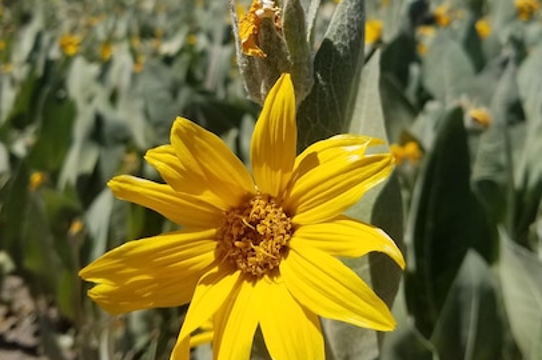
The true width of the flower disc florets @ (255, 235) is 2.3 cm.
